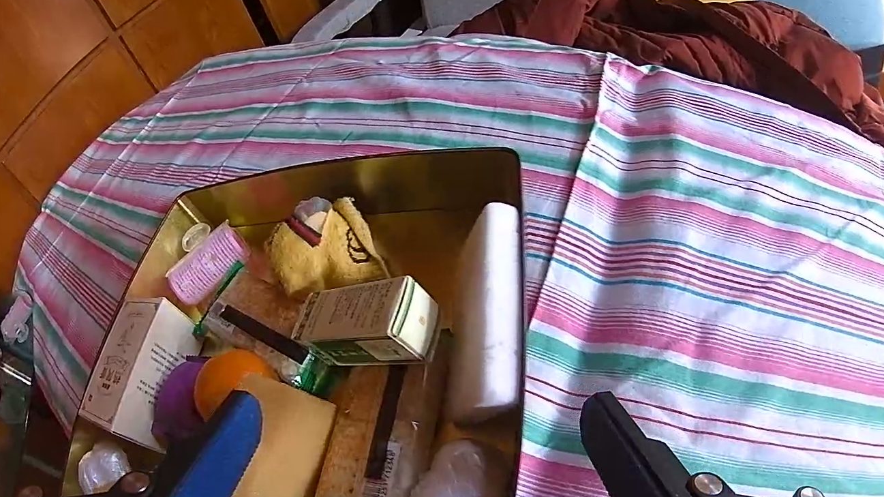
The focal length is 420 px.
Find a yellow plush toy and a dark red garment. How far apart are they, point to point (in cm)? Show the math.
Yellow plush toy: at (332, 255), depth ≈ 24.1 cm
Dark red garment: at (632, 24), depth ≈ 41.3 cm
Gap in the image plane ≈ 44.5 cm
Depth gap = 41.3 - 24.1 = 17.2 cm
Straight-line distance = sqrt(gap in the image plane^2 + depth gap^2) = sqrt(44.5^2 + 17.2^2) = 47.7 cm
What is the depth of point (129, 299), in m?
0.259
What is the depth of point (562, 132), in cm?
29.7
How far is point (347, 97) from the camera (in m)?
0.407
